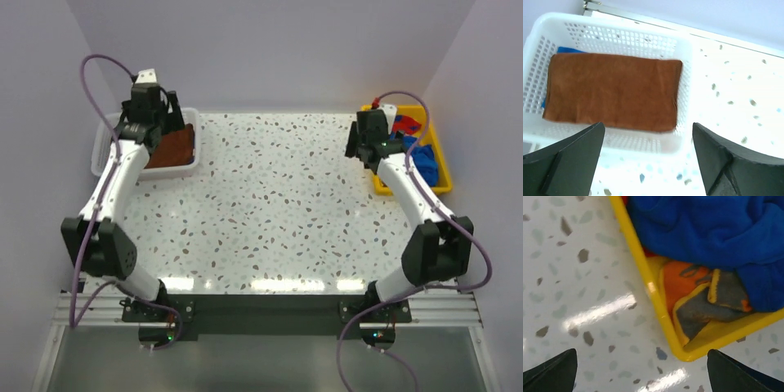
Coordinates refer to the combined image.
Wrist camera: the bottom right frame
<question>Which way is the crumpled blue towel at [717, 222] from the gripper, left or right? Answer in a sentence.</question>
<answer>The crumpled blue towel at [717, 222] lies to the gripper's right.</answer>
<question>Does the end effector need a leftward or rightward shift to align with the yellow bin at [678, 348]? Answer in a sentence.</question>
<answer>Aligning the TCP with the yellow bin at [678, 348] requires a shift to the right.</answer>
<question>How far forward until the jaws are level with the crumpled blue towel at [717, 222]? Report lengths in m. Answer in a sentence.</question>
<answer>Only counting the approach direction, the crumpled blue towel at [717, 222] is forward of the fingertip plane by 0.171 m.</answer>
